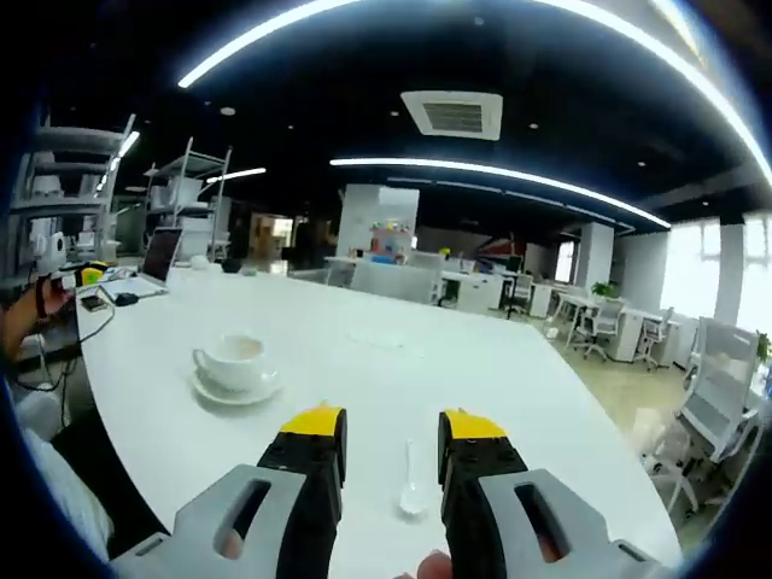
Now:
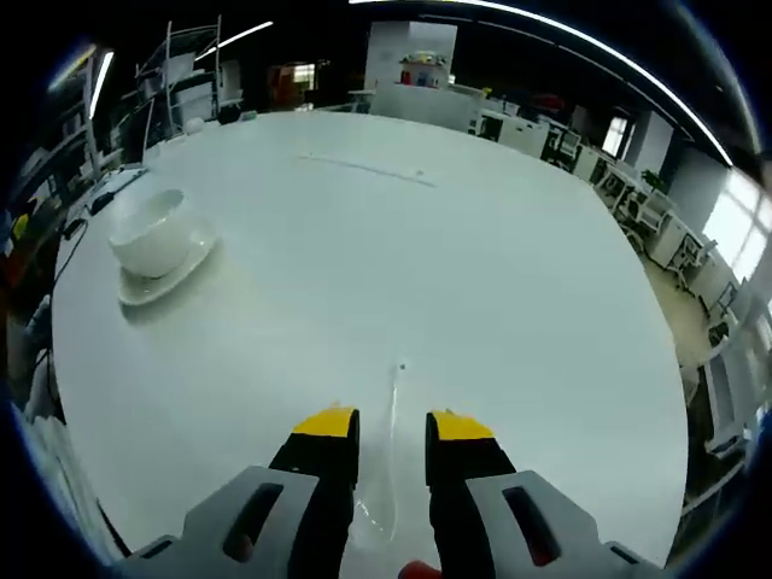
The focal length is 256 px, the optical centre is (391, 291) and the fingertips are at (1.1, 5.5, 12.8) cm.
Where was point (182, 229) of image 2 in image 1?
[257, 369]
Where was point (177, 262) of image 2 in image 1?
[252, 390]
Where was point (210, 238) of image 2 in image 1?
[276, 384]
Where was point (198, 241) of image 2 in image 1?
[265, 380]
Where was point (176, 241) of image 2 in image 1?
[251, 375]
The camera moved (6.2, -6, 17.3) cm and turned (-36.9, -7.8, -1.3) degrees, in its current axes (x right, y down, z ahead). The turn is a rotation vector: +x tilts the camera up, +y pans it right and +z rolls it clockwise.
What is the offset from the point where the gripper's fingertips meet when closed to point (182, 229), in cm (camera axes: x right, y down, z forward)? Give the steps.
Match in image 1: (257, 369)
Lens distortion: too large to triangulate
Estimated depth ≈ 18.4 cm
Right of the camera ≈ -20.7 cm
Down from the camera ≈ -6.1 cm
Offset = (right, down, depth) − fingertips = (-20.7, -6.1, 18.4) − (1.1, 5.5, 12.8) = (-21.8, -11.6, 5.6) cm
Would the fingertips close on that exact spot? no
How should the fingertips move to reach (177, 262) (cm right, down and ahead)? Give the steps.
Match in image 1: (252, 390)
Lens distortion: too large to triangulate
Estimated depth ≈ 19.2 cm
Right of the camera ≈ -21.9 cm
Down from the camera ≈ -3.0 cm
Offset = (right, down, depth) − fingertips = (-21.9, -3.0, 19.2) − (1.1, 5.5, 12.8) = (-23.0, -8.5, 6.4) cm
Would the fingertips close on that exact spot? no
